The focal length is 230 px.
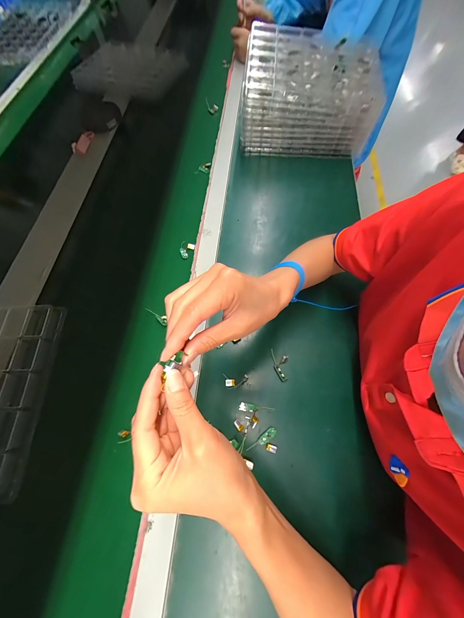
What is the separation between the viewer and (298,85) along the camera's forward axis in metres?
0.478

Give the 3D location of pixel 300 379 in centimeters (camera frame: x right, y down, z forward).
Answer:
(11.0, 11.3, 37.1)

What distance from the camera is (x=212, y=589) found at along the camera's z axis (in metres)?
0.277

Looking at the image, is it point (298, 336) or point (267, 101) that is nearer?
point (298, 336)

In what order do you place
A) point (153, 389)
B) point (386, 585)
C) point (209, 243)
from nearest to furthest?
point (153, 389), point (386, 585), point (209, 243)

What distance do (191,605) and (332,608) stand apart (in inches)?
6.79

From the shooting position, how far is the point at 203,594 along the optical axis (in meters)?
0.275

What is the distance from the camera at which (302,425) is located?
1.139 feet

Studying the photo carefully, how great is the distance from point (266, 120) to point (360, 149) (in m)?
0.233

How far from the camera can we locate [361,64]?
50.2cm

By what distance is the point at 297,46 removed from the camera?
53.8 cm

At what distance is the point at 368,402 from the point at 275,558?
0.693 ft

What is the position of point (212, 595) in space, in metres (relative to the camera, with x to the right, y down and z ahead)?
(-0.023, 0.341, 0.275)

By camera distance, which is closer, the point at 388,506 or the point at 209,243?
the point at 388,506

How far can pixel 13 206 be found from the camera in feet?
3.079

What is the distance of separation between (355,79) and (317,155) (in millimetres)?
152

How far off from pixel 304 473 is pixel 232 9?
134.3cm

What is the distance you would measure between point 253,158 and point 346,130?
0.212m

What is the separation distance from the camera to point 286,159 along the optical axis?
1.866ft

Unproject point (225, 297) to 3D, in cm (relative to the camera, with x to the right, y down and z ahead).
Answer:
(-0.5, -0.9, 18.8)

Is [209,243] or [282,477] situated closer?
[282,477]

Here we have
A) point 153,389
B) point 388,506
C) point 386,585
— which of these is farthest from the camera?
point 388,506

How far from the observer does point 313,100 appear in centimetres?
47.0
